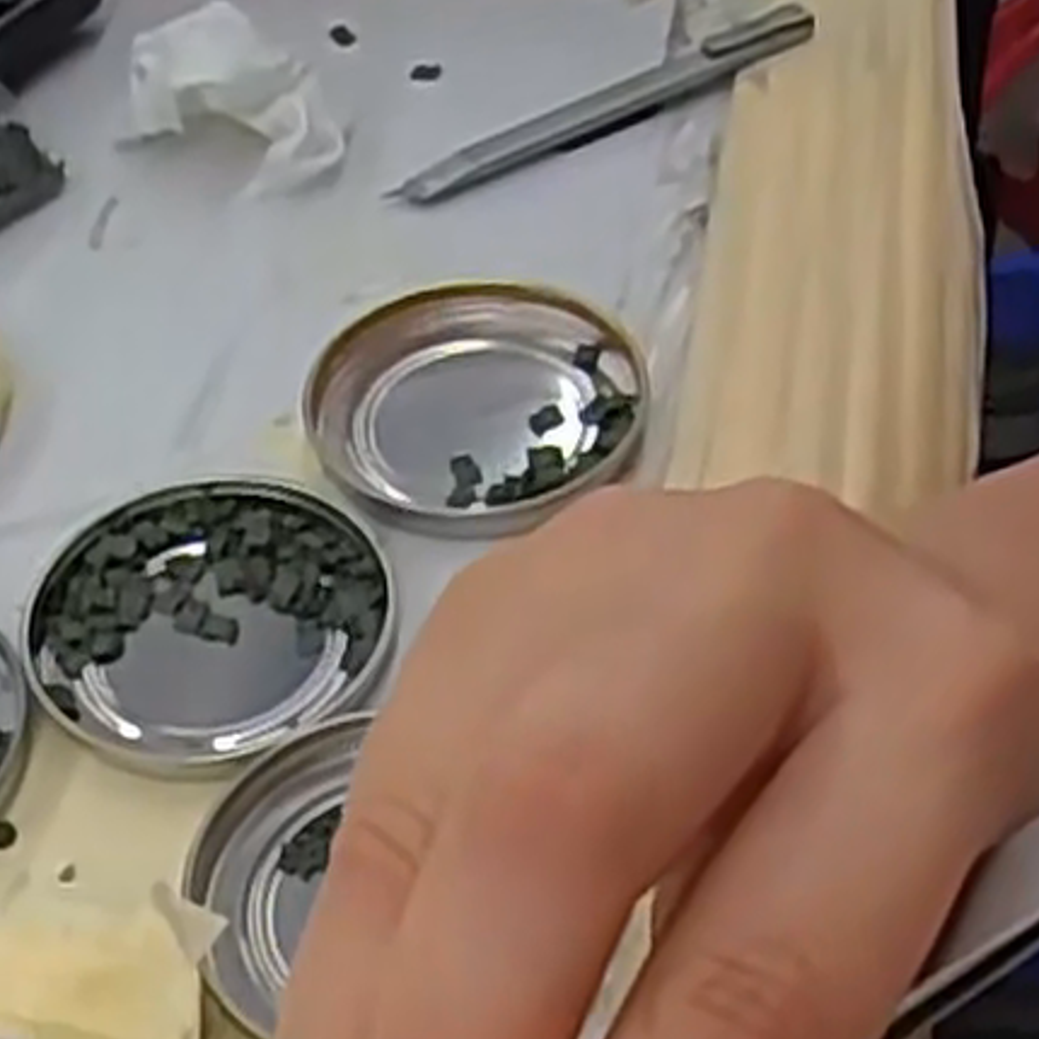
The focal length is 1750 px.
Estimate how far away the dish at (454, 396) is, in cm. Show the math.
Opposite edges: (301, 411), (647, 411)
True size ≈ 8.3 cm
Size in pixels = 647 − 301 = 346 px
Distance from the camera = focal length × true size ÷ size in pixels = 1750 × 8.3 ÷ 346 = 42.0 cm
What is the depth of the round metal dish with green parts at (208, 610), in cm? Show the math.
Opposite edges: (22, 631), (394, 631)
True size ≈ 8.1 cm
Size in pixels = 394 − 22 = 372 px
Distance from the camera = focal length × true size ÷ size in pixels = 1750 × 8.1 ÷ 372 = 38.1 cm
